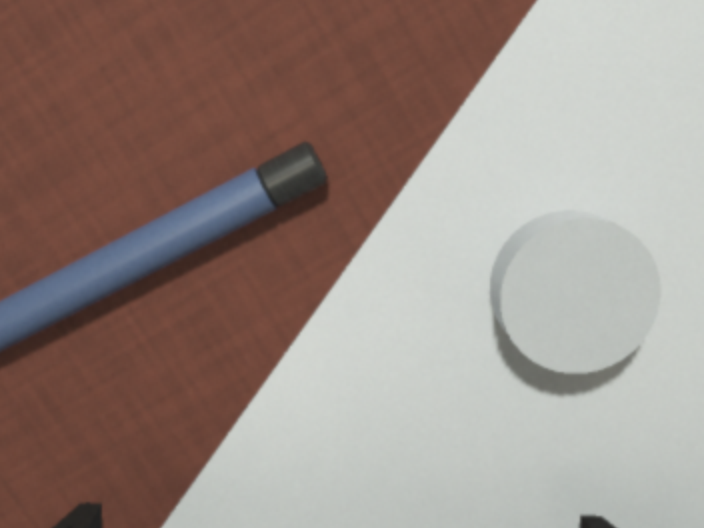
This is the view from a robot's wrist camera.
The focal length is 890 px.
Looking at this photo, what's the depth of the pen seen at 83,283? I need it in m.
0.190 m

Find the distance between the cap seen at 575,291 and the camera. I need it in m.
0.191 m

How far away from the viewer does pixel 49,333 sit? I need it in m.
0.202 m

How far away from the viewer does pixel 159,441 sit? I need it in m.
0.208 m

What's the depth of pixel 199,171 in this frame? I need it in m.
0.197 m

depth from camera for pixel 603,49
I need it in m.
0.194 m

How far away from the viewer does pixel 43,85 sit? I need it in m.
0.192 m

